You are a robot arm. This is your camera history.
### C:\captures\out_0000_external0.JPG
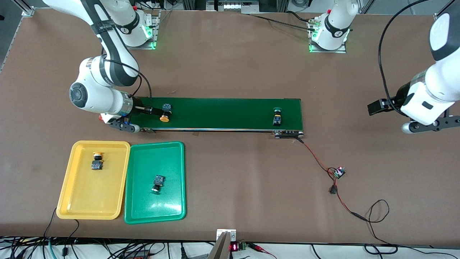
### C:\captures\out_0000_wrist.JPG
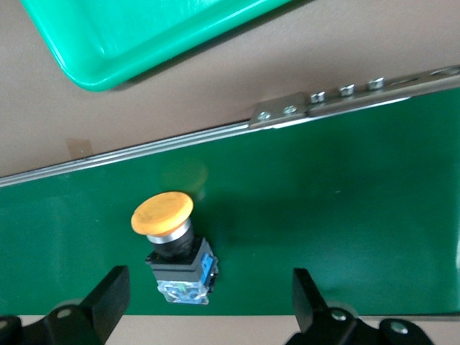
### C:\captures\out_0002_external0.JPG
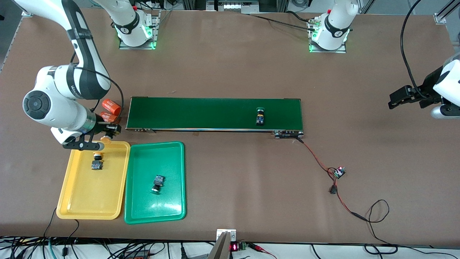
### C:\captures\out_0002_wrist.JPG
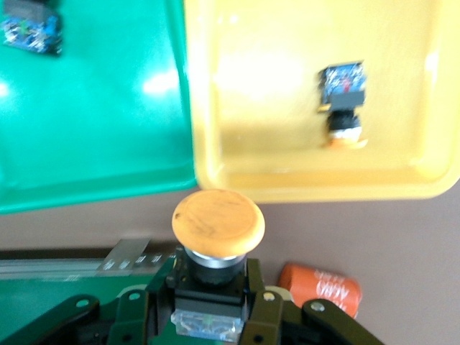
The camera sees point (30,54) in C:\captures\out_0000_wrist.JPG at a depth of 25 cm.
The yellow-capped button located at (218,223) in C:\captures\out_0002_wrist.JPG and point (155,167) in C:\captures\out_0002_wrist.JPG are 20 cm apart.
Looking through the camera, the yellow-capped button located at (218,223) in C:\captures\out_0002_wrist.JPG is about 12 cm away.
